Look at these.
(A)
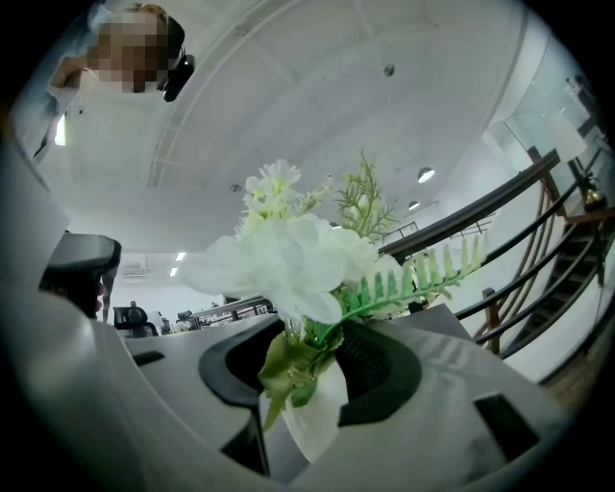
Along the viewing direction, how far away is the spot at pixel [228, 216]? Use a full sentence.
As far as I can tell, the spot at pixel [228, 216] is 3.24 m from the camera.

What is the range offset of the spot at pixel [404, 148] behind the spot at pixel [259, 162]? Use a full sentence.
From the viewpoint, the spot at pixel [404, 148] is farther than the spot at pixel [259, 162] by approximately 0.54 m.

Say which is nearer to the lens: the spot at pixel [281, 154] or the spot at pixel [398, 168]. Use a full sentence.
Of the spot at pixel [398, 168] and the spot at pixel [281, 154], the one nearer the lens is the spot at pixel [281, 154].

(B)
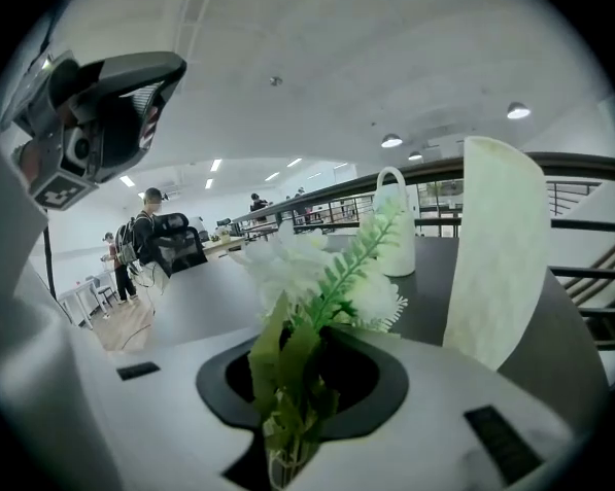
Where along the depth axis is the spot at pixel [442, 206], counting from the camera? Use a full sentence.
The range from the camera to the spot at pixel [442, 206] is 5.75 m.

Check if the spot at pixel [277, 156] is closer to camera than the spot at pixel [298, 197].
No

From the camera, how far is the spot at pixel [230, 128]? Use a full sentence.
The spot at pixel [230, 128] has a depth from the camera of 2.26 m.

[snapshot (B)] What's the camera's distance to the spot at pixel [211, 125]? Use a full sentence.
The photo places the spot at pixel [211, 125] at a depth of 2.04 m.

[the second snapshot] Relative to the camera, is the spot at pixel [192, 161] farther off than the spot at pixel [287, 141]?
No

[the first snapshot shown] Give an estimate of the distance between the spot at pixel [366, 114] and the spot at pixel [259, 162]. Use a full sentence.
As the crow flies, the spot at pixel [366, 114] to the spot at pixel [259, 162] is 2.56 m.

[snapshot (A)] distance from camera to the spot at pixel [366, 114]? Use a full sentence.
The photo places the spot at pixel [366, 114] at a depth of 2.34 m.

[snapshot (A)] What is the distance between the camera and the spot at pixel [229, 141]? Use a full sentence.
The range from the camera to the spot at pixel [229, 141] is 2.10 m.

